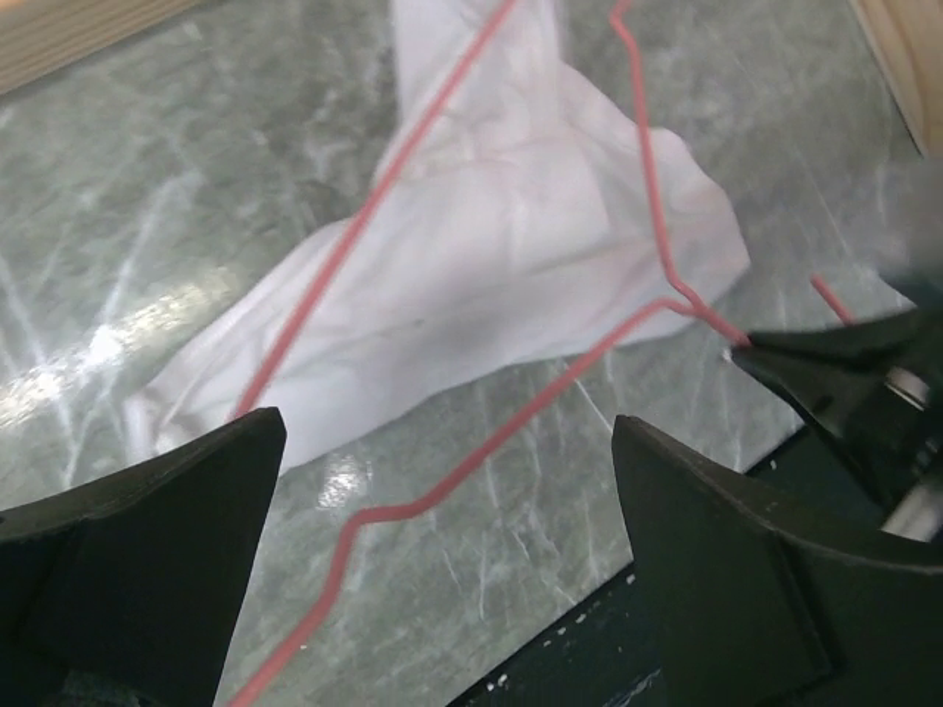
tool tip to the white fabric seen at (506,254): 16 cm.
